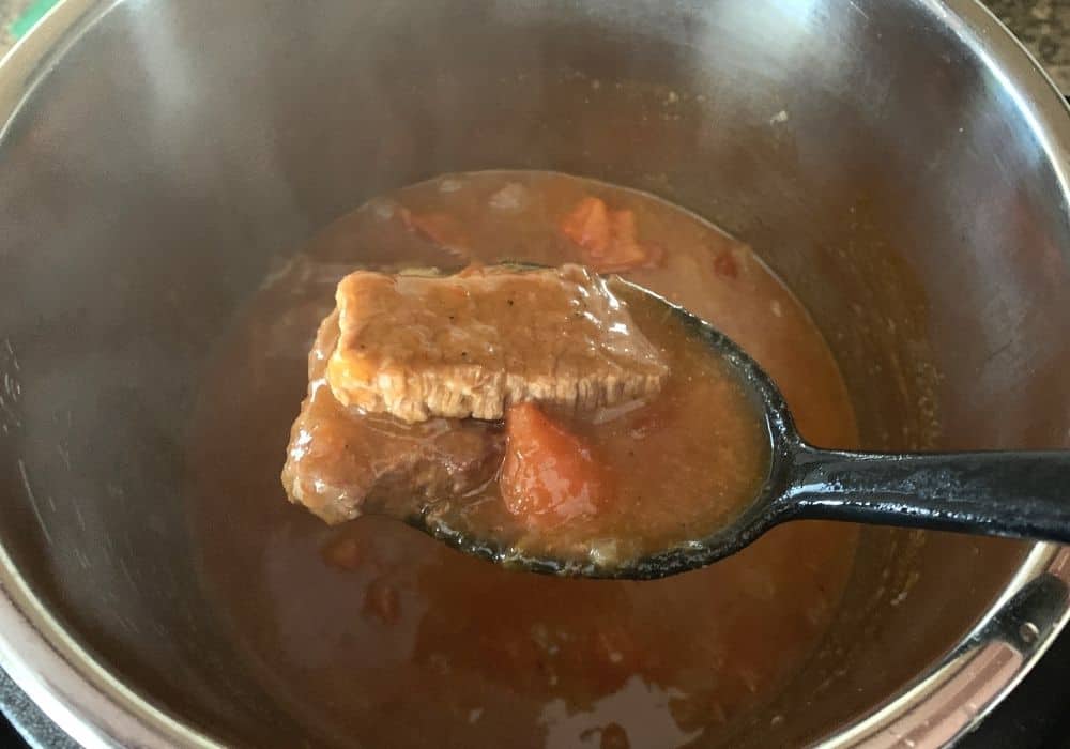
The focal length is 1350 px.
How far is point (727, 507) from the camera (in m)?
0.263
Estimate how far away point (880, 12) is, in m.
0.291
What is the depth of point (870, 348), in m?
0.332
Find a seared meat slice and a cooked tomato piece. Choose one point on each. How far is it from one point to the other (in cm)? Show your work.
Seared meat slice: at (488, 342), depth ~ 26.1 cm
Cooked tomato piece: at (548, 470), depth ~ 26.2 cm
Offset in the image plane ~ 2.7 cm
Depth offset = 26.2 - 26.1 = 0.1 cm
Total distance = sqrt(offset in the image plane**2 + depth offset**2) = sqrt(2.7**2 + 0.1**2) = 2.7 cm
